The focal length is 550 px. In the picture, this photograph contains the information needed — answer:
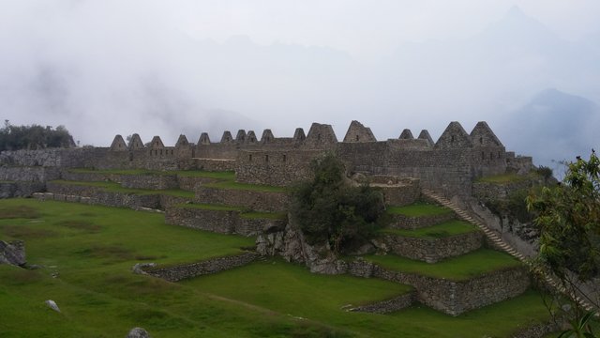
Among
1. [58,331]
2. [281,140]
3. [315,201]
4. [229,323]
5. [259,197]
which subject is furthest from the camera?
[281,140]

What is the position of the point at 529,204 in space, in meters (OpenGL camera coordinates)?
(3.90, -0.60, -9.40)

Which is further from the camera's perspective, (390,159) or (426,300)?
(390,159)

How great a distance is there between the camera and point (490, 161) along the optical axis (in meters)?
28.2

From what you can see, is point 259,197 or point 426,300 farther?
point 259,197

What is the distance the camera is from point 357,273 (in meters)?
23.0

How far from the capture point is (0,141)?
69.9 metres

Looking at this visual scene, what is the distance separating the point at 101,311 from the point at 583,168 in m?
12.1

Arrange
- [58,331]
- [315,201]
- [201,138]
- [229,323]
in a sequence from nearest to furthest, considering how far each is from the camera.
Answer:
1. [58,331]
2. [229,323]
3. [315,201]
4. [201,138]

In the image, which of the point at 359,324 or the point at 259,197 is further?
the point at 259,197

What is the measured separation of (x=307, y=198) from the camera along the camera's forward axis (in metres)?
25.4

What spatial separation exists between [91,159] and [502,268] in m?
42.4

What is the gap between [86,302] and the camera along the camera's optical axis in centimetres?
1548

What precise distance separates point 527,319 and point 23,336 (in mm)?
16139

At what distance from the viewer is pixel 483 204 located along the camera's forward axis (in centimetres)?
2622

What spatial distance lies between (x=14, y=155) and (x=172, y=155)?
83.5 ft

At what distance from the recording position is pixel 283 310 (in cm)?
1797

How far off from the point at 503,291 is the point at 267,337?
11.8 meters

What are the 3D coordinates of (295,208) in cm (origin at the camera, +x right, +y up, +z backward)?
(-19, -181, -2509)

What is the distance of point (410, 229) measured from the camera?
2405 centimetres

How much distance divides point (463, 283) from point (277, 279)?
7079mm

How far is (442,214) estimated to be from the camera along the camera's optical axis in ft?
83.2

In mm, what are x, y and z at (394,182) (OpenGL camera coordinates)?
(4773, -689, -27984)
